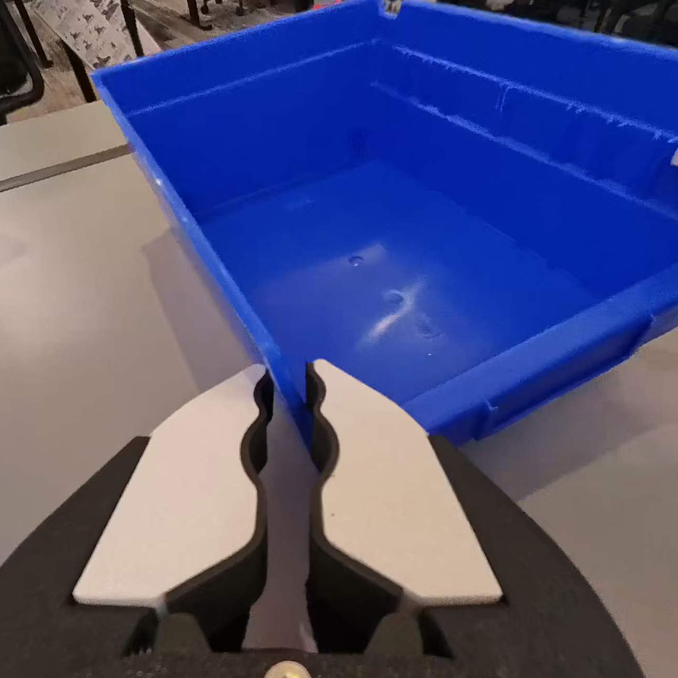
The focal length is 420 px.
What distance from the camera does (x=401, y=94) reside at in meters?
0.34

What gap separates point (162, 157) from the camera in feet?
0.99

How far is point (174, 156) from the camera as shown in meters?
0.31

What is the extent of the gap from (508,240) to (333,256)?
0.11 metres

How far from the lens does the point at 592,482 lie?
190 mm

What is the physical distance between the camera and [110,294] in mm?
279

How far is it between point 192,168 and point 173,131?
0.03 metres

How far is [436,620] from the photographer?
0.06 m

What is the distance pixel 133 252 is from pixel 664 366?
342 millimetres

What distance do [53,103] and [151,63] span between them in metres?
3.18

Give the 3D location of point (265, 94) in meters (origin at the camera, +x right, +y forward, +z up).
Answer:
(-0.055, 0.320, 0.167)

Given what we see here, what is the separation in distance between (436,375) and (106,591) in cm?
18.9

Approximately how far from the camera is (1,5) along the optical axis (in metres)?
1.34

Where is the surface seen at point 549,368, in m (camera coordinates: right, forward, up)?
(0.068, 0.148, -0.012)

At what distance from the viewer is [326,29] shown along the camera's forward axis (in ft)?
1.06

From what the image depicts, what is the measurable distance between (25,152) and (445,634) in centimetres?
57.3

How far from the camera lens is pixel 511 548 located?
6.9cm

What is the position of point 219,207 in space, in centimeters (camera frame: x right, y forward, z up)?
(-9.7, 34.1, 10.0)
